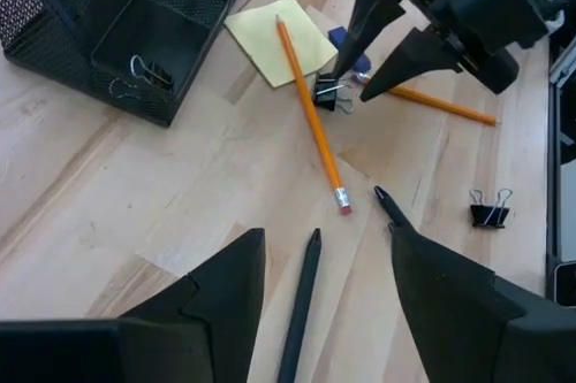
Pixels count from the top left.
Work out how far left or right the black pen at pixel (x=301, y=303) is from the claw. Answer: 0.3 inches left, approximately.
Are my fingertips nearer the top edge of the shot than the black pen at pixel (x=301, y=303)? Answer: Yes.
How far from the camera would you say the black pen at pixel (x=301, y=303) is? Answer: Roughly 9.3 inches.
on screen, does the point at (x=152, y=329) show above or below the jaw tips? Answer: In the picture, the point at (x=152, y=329) is below the jaw tips.
